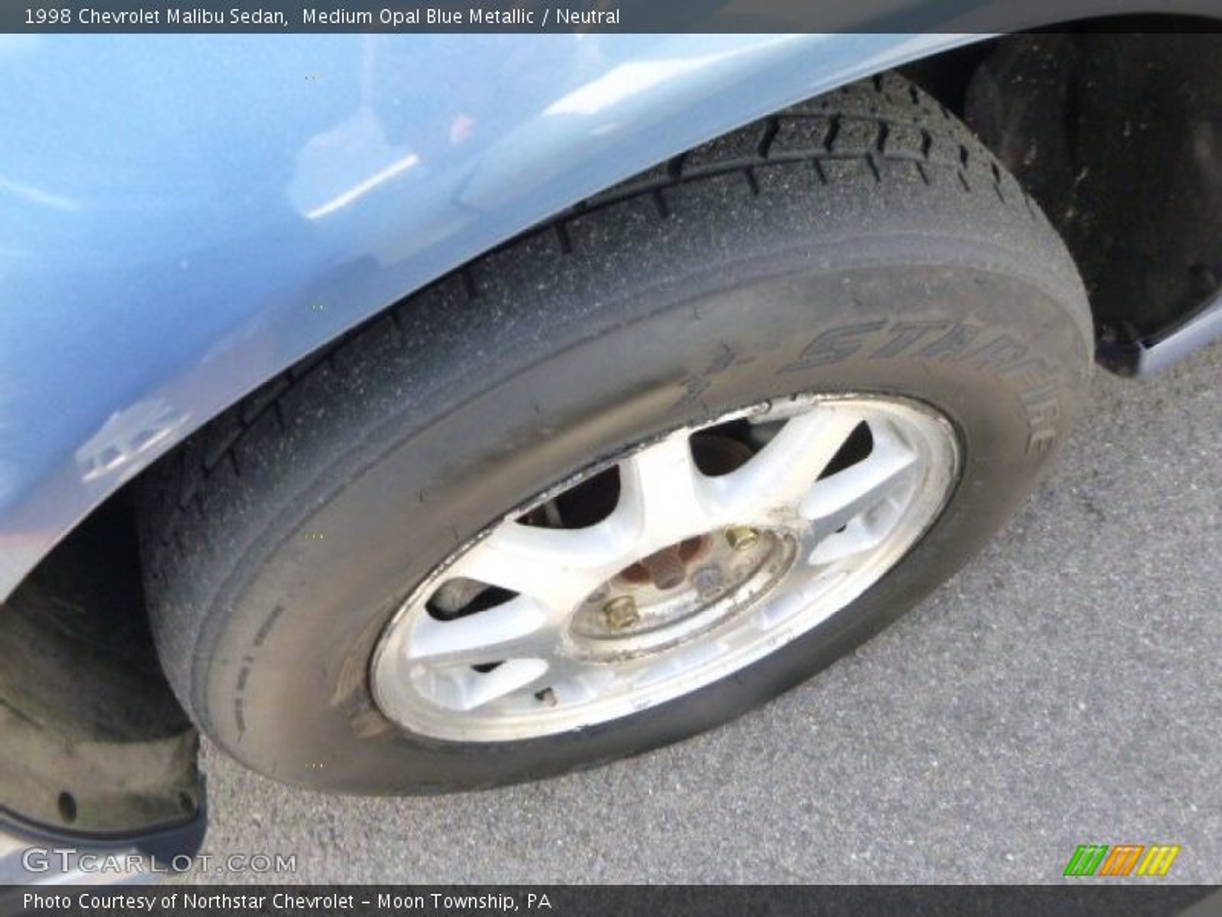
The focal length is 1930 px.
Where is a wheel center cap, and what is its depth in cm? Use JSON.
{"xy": [678, 592], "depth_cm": 140.4}
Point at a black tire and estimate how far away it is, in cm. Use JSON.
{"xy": [590, 382], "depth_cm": 108.9}
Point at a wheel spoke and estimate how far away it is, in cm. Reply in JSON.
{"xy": [547, 561], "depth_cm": 125.1}
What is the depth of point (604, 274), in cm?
107.1
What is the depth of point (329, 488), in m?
1.10
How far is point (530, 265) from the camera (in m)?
1.08
